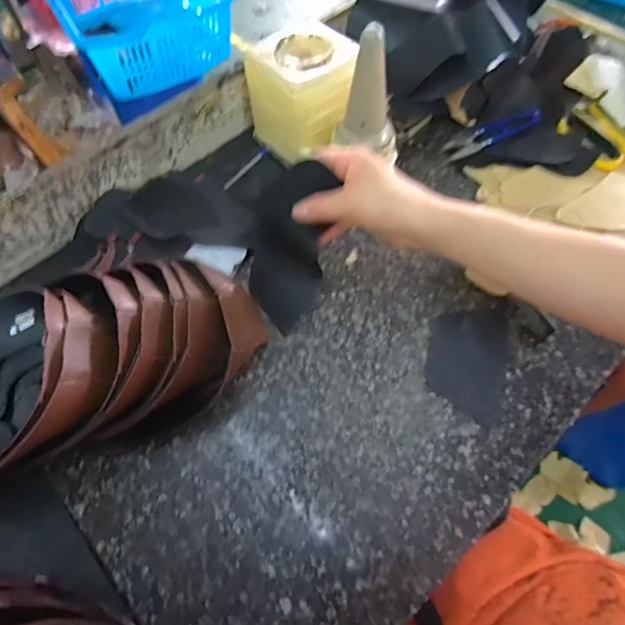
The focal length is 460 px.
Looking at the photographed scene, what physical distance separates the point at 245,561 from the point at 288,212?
0.988 ft

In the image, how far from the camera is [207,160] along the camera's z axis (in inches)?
23.96

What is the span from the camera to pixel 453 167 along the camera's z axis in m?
0.586

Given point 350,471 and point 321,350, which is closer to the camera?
point 350,471

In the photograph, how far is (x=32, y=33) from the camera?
1468 millimetres

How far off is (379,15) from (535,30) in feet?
0.787

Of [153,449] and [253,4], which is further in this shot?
[253,4]

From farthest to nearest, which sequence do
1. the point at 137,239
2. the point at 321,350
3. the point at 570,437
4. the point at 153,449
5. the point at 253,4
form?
the point at 253,4
the point at 570,437
the point at 137,239
the point at 321,350
the point at 153,449

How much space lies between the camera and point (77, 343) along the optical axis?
0.368 m

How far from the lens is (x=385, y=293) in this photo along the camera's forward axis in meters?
0.497

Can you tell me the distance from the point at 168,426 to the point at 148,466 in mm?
39

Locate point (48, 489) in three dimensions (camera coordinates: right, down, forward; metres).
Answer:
(-0.238, 0.160, 0.400)

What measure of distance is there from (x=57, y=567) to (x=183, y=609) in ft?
0.366

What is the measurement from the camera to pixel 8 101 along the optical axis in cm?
112.8

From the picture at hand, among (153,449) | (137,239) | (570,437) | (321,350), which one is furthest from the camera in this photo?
(570,437)

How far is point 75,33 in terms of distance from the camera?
3.388 ft

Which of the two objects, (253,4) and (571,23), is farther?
(253,4)

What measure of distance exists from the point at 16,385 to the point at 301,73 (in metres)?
0.434

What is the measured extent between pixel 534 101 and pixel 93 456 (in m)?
0.645

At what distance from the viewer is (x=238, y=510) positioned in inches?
15.48

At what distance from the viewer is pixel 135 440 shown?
0.418m

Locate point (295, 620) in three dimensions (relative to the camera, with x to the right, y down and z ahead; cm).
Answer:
(-1.4, 24.1, 35.7)

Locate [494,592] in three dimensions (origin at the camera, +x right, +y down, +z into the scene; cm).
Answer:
(17.6, 27.2, 45.6)
